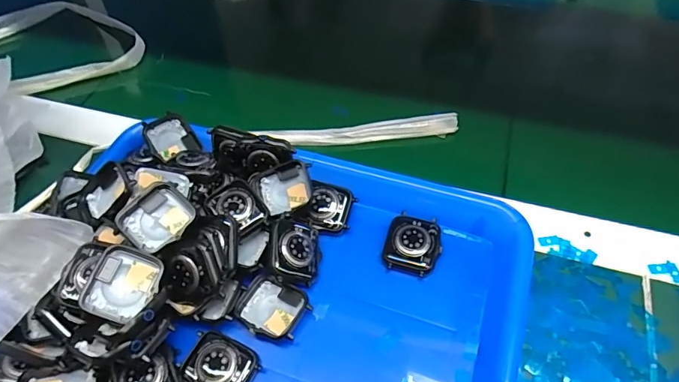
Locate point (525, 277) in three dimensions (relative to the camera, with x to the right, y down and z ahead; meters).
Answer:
(0.118, 0.055, 0.283)

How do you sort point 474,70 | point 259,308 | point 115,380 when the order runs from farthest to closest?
1. point 474,70
2. point 259,308
3. point 115,380

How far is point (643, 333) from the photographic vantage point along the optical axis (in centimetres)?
28.5

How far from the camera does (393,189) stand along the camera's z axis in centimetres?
33.8

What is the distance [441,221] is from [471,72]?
84.7 cm

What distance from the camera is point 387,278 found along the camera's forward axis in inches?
12.33

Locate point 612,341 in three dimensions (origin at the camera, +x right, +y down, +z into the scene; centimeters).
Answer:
(17.3, 9.6, 28.2)

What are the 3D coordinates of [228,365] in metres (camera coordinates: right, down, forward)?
(-0.069, 0.108, 0.269)

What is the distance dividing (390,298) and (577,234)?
148mm

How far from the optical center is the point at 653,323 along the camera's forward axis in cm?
28.8

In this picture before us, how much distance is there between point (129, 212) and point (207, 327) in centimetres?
9.0

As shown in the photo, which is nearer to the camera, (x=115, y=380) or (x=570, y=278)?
(x=115, y=380)

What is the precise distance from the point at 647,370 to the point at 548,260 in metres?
0.084

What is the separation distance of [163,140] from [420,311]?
0.237 meters

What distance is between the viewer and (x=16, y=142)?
1.135ft

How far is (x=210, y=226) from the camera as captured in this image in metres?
0.291

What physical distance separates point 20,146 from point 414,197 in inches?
12.43

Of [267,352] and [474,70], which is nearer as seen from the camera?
[267,352]

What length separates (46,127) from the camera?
1.314 feet

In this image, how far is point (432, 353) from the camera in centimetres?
27.9

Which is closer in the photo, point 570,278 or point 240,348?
point 240,348

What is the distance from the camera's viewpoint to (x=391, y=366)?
27.4cm

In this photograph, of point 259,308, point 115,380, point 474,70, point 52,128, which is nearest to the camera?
point 115,380
